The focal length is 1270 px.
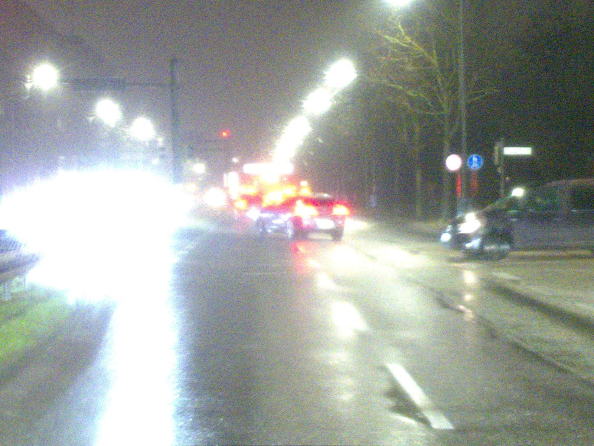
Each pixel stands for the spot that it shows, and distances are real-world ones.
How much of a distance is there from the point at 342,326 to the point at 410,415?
19.8ft

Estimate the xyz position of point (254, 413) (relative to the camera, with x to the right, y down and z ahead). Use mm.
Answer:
(-308, 1378, 9292)

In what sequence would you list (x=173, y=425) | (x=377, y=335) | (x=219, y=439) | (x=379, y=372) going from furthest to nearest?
(x=377, y=335) > (x=379, y=372) > (x=173, y=425) > (x=219, y=439)

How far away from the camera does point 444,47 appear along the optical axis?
58.1 meters

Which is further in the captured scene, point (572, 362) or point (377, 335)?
point (377, 335)

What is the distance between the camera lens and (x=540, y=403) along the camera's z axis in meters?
9.57

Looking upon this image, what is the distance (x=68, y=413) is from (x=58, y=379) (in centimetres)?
178

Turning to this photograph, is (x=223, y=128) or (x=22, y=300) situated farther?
(x=223, y=128)

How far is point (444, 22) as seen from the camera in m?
56.7

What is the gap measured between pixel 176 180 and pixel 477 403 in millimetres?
33078

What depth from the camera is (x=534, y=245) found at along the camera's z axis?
27.5 metres

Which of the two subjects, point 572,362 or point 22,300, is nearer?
point 572,362

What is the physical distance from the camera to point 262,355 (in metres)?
12.3

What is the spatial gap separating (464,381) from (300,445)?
9.94 feet

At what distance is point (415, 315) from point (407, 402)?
669 cm

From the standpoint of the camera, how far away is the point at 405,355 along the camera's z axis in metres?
12.4

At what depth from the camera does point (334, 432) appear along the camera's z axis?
8520mm

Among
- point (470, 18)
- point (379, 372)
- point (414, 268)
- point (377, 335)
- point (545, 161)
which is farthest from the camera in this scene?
point (470, 18)

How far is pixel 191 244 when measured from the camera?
42.2 m

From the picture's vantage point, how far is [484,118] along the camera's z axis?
52.7m

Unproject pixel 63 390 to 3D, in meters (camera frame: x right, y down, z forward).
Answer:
(-1.85, 1.31, 10.02)

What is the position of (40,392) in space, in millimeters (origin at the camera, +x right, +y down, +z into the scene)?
(-1999, 1312, 9887)

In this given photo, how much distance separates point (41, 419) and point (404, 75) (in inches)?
1927
